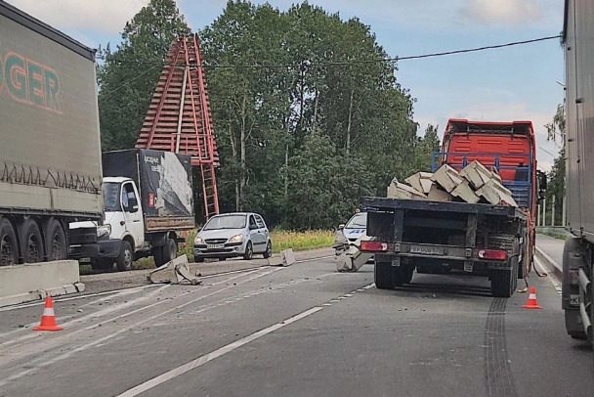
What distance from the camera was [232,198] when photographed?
6694 centimetres

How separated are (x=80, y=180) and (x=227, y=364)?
1140 cm

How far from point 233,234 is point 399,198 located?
42.3 ft

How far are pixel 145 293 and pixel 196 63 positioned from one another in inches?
1466

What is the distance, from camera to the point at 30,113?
1641 centimetres

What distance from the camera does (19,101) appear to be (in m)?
15.8

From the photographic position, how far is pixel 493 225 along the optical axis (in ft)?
48.9

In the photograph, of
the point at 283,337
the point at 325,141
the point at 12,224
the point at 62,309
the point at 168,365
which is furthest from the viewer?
the point at 325,141

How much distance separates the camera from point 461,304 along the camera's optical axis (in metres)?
14.4

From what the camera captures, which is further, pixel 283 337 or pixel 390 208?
pixel 390 208

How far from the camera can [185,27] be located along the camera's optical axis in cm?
7094

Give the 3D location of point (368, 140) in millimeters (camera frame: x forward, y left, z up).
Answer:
(71312, -5745, 4651)

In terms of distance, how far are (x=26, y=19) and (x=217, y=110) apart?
47.3 m

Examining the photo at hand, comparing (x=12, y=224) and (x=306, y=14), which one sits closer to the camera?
(x=12, y=224)

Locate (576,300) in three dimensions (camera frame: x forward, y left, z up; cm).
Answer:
(952, -299, -109)

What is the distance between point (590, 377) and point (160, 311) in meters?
7.03

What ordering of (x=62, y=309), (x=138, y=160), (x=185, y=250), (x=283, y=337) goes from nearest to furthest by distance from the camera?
(x=283, y=337), (x=62, y=309), (x=138, y=160), (x=185, y=250)

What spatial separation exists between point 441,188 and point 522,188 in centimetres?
463

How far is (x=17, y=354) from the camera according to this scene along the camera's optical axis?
9312 mm

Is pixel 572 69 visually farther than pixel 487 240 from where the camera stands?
No

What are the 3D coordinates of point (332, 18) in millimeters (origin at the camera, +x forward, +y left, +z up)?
(74188, -2968, 15003)

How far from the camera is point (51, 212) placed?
17.5 m

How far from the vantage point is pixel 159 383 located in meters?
7.62
